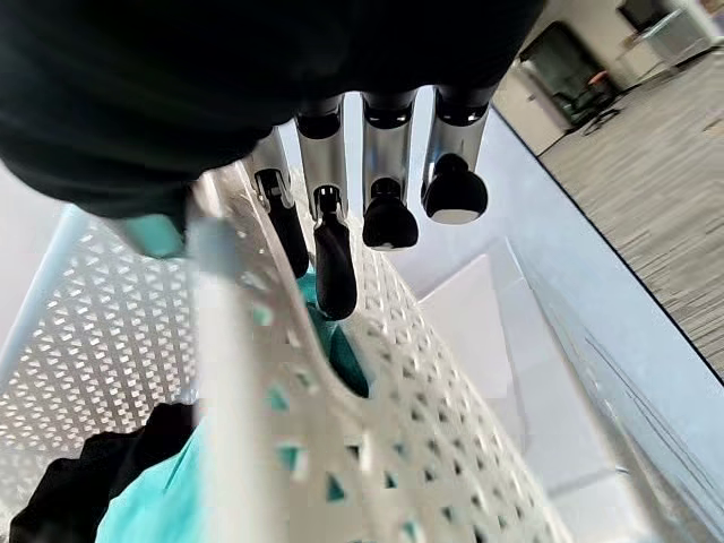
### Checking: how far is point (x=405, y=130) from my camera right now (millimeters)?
about 115 millimeters

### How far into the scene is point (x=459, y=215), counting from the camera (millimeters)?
about 123 millimeters

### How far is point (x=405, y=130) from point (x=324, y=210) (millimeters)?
about 38 millimeters

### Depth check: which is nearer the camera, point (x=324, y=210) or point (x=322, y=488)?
point (x=322, y=488)

